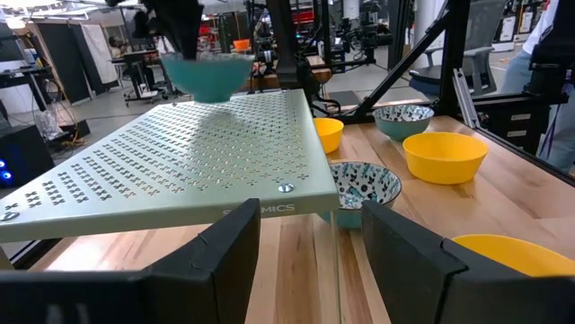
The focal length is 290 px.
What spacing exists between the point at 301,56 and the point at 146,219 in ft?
2.01

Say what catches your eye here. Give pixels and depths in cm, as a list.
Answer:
- pale green perforated metal stand (179, 162): 23.5 cm

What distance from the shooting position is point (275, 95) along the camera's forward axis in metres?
0.41

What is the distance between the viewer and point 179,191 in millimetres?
190

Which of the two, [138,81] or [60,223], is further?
[138,81]

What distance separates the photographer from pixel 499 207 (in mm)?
373

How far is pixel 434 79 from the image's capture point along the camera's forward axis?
2338 millimetres

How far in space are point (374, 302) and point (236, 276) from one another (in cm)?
24.2

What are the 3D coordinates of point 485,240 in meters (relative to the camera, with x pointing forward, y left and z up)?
(0.268, -0.182, -0.071)

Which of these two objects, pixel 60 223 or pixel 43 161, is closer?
pixel 60 223

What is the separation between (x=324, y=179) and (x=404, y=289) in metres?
0.11

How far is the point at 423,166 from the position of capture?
17.61 inches

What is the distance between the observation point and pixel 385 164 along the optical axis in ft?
1.75

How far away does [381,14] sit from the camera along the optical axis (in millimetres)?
2904

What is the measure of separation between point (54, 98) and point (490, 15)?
4.23 metres

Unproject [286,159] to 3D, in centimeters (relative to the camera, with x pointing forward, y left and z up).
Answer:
(21.4, 0.3, 0.4)

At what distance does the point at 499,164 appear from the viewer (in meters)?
0.48

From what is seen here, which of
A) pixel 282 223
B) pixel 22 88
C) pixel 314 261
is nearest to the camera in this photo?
pixel 314 261
